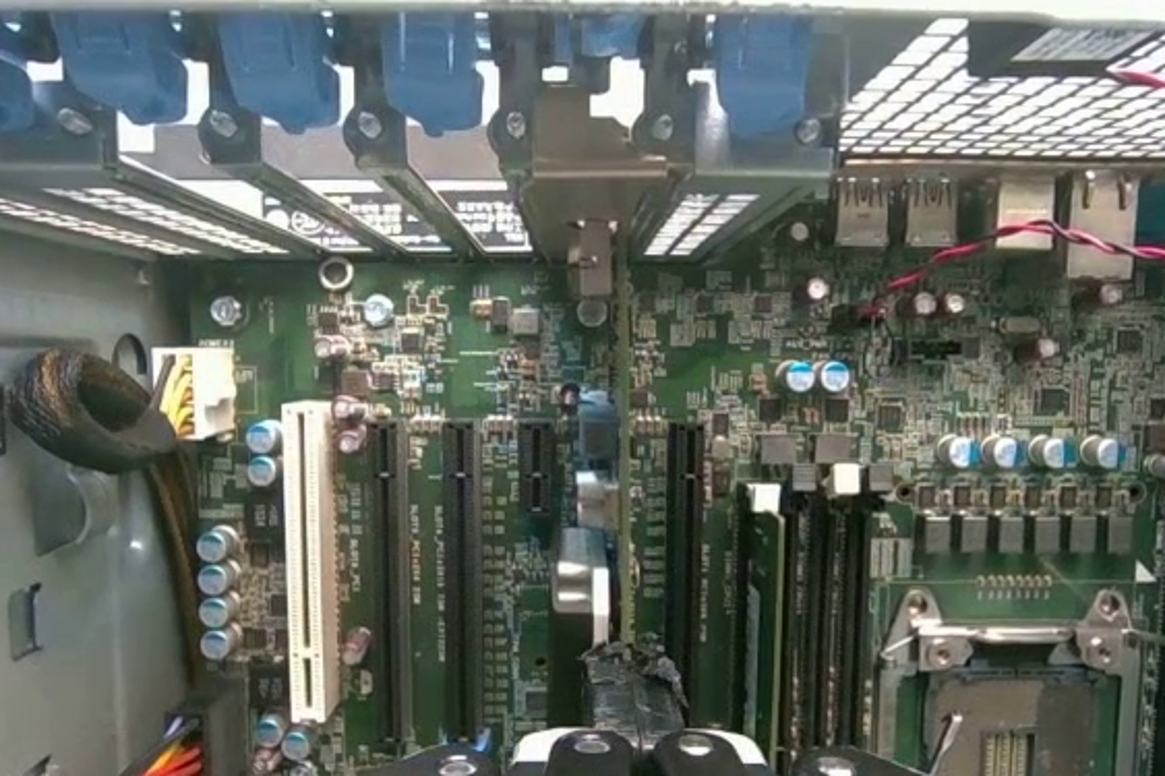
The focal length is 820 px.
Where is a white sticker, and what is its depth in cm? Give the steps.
Pixel: (1056, 46)
Edge pixels: (1029, 45), (1139, 45)
Size in pixels = 1139 − 1029 = 110 px
Real size ≈ 1.2 cm
Distance = focal length × real size / size in pixels = 820 × 1.2 / 110 = 8.9 cm
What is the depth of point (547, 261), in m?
0.221
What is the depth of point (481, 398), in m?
0.225
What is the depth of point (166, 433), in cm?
18.7
